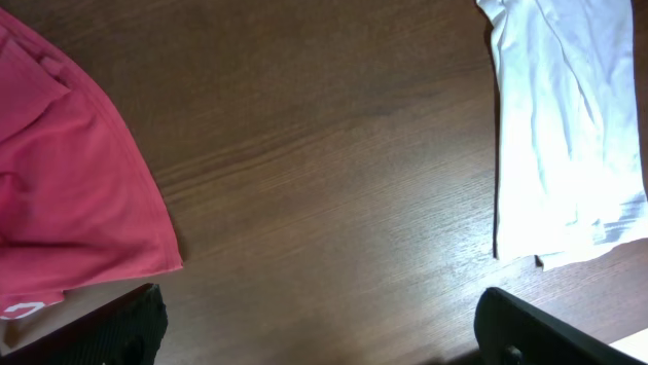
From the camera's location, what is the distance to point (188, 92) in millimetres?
332

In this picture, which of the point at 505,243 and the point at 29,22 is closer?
the point at 29,22

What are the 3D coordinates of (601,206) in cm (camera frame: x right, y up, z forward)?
(32.1, -2.7, 38.6)

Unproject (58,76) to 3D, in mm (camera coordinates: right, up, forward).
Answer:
(-256, 102, 314)

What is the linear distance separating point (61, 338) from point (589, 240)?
49.1cm

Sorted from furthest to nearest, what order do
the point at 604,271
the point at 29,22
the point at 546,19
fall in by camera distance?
the point at 604,271 > the point at 546,19 > the point at 29,22

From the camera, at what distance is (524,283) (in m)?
0.401

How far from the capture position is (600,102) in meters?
0.366

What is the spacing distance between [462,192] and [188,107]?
12.08 inches

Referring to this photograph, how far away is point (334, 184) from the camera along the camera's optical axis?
0.360m

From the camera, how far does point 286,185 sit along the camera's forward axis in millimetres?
356

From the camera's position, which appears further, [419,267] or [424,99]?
[419,267]

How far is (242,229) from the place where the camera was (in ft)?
1.180

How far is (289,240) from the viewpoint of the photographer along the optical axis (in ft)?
1.202

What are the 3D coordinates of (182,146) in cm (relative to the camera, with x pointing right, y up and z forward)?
(-14.5, 3.7, 34.0)

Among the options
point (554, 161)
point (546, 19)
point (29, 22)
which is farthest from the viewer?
point (554, 161)

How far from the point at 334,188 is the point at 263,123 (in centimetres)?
10.1

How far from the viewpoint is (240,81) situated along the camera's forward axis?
33.5cm

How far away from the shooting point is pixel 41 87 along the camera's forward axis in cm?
30.9

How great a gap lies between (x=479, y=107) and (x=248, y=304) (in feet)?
1.098

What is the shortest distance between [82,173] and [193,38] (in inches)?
6.91

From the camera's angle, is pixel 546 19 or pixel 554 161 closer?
pixel 546 19

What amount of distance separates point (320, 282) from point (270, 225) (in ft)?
0.285
